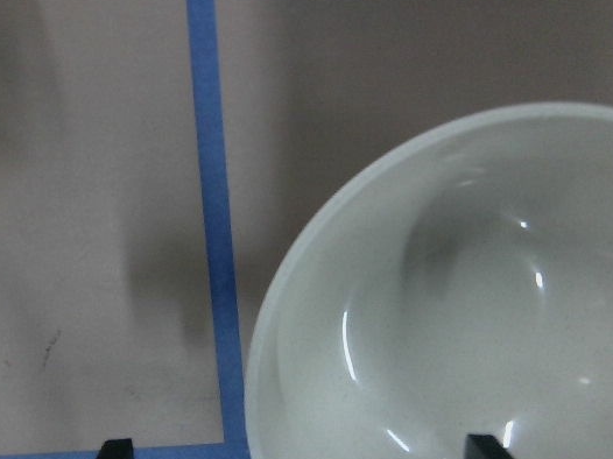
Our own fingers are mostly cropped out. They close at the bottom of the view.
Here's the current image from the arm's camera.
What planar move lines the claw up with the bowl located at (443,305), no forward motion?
Right: 5.9cm, up: 3.3cm.
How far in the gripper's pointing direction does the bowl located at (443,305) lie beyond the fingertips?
About 4.9cm.
